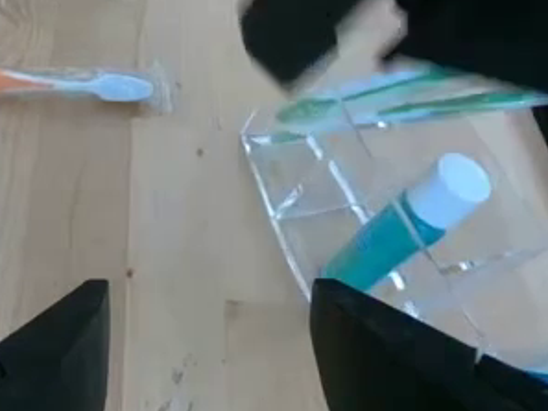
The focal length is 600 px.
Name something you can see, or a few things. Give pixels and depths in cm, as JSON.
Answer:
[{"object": "teal tube", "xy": [399, 234], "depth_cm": 25.1}]

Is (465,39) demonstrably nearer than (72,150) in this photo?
Yes

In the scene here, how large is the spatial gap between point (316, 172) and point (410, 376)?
0.27m

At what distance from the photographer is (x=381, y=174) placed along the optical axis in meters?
0.37

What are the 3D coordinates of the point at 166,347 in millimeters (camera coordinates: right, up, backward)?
(-46, -60, -250)

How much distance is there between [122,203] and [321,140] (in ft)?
0.44

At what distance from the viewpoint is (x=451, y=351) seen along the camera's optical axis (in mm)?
81

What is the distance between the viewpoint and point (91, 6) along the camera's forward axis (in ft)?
1.10

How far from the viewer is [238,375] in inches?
10.20

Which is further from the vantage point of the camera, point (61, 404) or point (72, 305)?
point (72, 305)

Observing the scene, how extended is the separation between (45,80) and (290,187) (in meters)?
0.14

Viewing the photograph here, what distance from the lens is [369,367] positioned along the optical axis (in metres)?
0.09

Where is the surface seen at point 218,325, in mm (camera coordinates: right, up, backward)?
(-25, -54, -267)

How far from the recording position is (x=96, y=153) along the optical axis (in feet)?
0.93

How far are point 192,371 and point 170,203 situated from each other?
0.271ft

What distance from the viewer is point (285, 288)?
11.58 inches

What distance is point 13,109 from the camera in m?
0.28

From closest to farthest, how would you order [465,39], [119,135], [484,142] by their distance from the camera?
[465,39]
[119,135]
[484,142]
